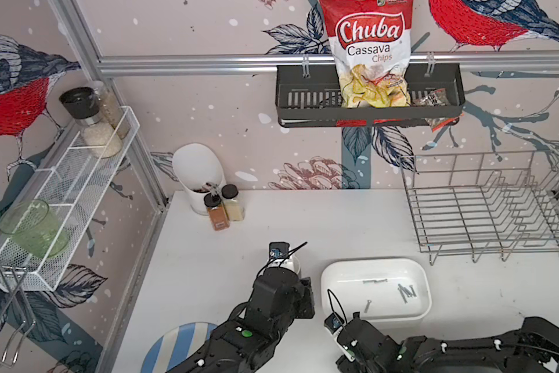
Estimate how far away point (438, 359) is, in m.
0.614
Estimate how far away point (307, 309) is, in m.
0.772
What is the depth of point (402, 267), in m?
1.012
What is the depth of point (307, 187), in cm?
126.8
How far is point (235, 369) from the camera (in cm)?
57.4
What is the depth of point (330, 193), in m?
1.267
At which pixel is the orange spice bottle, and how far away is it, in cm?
(218, 213), 112.3 cm
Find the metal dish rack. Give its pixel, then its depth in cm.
(505, 204), 112.6 cm
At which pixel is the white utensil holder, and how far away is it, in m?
(197, 166), 1.139 m
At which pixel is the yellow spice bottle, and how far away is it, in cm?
(230, 190), 112.5 cm
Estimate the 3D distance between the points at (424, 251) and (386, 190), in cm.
25.8
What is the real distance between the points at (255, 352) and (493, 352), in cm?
32.6
